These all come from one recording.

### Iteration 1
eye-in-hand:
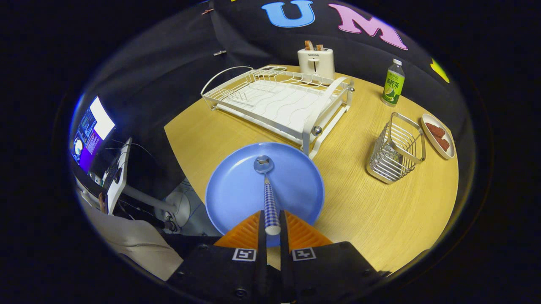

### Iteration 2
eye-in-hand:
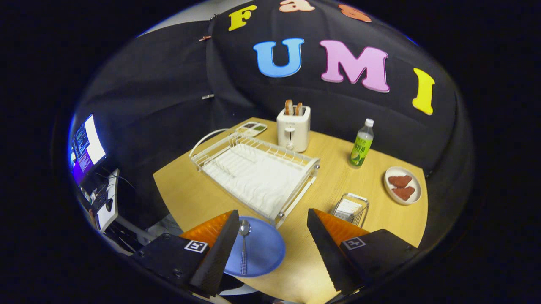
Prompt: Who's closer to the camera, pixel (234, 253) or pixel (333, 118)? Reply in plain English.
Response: Pixel (234, 253) is closest.

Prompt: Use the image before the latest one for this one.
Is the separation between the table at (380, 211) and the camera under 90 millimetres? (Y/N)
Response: N

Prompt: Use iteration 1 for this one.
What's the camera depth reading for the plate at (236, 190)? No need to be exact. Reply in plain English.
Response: Somewhere near 230 millimetres.

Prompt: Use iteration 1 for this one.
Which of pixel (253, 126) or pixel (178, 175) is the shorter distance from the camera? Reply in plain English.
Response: Pretty sure it's pixel (253, 126).

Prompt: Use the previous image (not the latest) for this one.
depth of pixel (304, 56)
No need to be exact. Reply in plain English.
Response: 320 millimetres.

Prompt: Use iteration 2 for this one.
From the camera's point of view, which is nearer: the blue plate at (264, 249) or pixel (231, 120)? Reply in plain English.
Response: The blue plate at (264, 249), I think.

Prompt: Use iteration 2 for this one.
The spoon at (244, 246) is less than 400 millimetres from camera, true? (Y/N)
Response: Y

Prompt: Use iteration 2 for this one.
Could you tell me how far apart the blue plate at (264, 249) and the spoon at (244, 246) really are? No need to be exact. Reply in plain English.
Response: 47 millimetres

